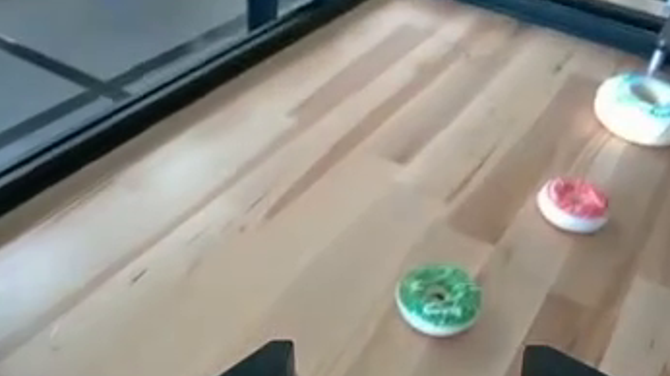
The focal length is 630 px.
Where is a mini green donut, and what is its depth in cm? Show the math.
Location: (440, 291)
Endpoints: (397, 301), (481, 301)
Span in the image = 481 − 397 = 84 px
Real span ≈ 4.8 cm
Depth = focal length × real span ÷ span in the image = 630 × 4.8 ÷ 84 = 36.0 cm
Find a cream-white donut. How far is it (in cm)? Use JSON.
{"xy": [641, 107], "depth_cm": 52.4}
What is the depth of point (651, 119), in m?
0.52
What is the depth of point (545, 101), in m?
0.57
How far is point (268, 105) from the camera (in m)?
0.53
